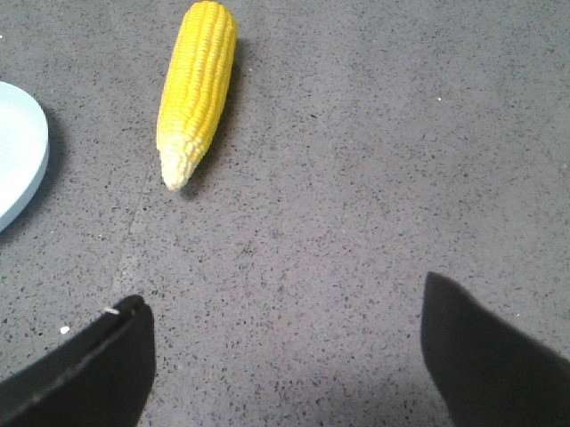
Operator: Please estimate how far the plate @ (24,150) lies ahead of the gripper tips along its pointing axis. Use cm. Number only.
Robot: 23.5
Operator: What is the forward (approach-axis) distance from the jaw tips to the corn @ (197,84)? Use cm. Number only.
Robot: 23.7
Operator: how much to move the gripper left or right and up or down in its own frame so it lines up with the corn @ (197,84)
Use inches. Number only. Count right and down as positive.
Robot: -2.7, -1.5
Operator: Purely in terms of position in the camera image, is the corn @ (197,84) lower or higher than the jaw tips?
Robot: higher
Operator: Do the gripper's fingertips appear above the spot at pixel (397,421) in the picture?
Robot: yes
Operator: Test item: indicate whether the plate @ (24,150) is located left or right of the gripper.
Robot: left
